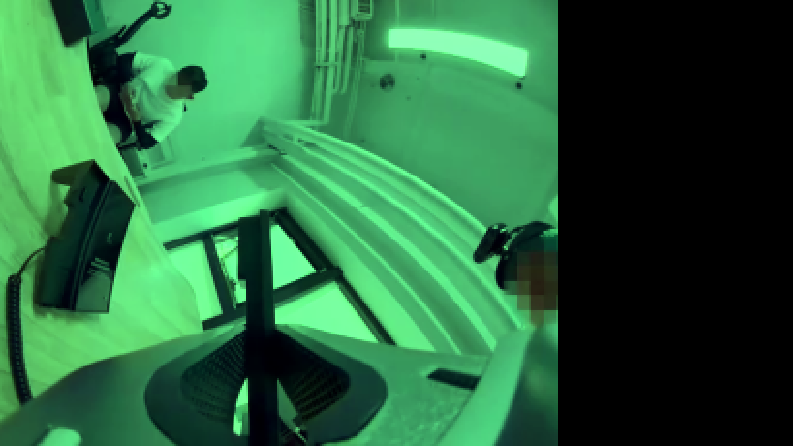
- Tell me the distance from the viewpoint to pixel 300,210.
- 1.66 m
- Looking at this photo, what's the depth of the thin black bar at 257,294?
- 0.10 m
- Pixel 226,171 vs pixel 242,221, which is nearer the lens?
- pixel 242,221
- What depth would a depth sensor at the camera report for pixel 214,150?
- 2.24 m
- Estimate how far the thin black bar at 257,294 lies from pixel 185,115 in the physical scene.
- 2.42 m
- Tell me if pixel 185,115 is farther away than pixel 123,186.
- yes
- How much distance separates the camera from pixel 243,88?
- 1.93 m
